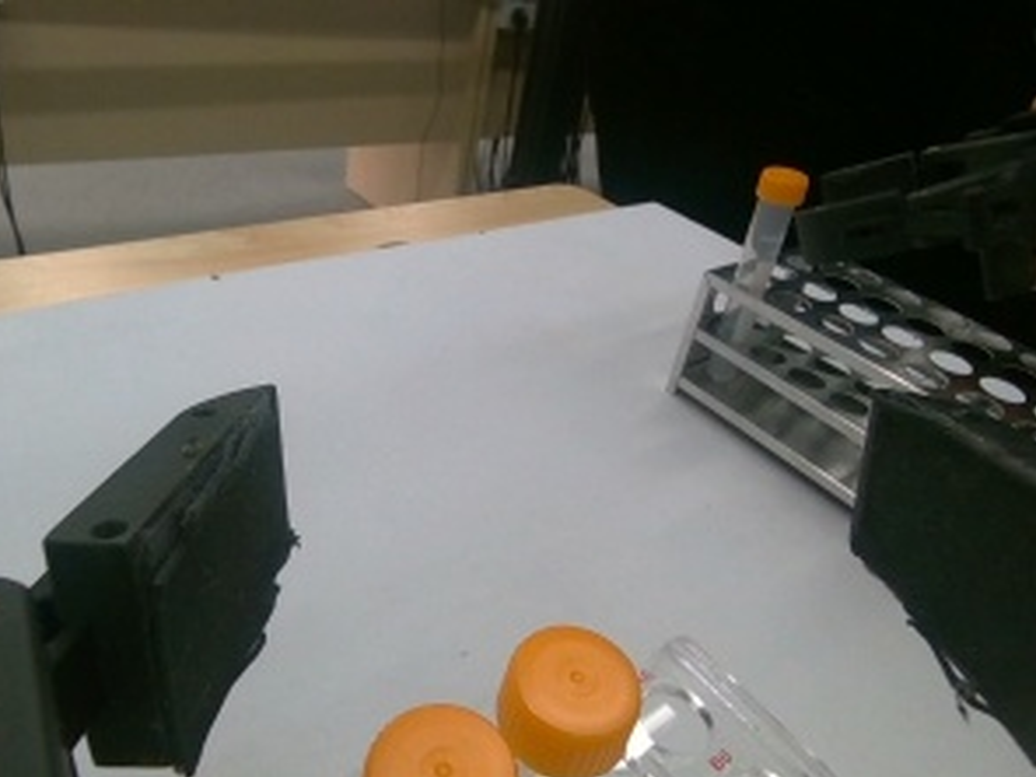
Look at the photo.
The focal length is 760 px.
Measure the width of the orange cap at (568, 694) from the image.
0.8 inches.
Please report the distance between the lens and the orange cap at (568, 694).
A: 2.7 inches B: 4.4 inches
B
